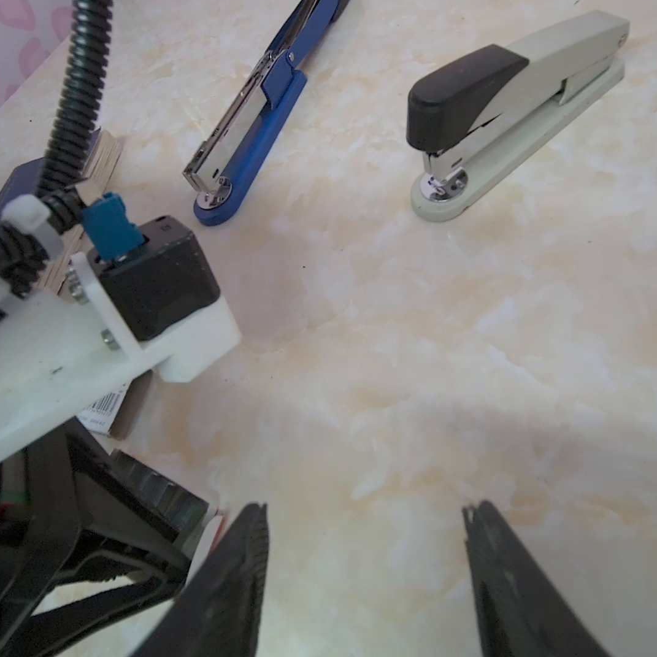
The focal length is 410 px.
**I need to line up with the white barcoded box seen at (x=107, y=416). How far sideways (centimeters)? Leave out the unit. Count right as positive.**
-14.2

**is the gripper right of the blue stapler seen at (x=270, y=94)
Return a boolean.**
true

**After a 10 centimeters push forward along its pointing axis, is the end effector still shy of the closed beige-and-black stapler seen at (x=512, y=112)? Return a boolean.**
true

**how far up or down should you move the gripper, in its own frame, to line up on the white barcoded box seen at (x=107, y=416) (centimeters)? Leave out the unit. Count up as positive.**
-7.6

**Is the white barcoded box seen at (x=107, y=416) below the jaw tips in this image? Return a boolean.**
false

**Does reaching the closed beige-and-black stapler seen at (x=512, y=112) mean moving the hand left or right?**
right

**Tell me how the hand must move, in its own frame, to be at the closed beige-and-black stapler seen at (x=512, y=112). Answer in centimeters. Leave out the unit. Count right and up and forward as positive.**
[8.5, 6.7, 18.1]

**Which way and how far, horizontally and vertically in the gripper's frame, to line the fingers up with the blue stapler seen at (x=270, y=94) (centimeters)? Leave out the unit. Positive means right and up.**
[-7.1, 7.1]

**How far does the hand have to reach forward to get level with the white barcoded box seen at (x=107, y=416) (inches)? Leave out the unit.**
4.6

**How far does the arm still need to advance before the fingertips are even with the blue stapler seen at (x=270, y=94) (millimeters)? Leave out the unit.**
299

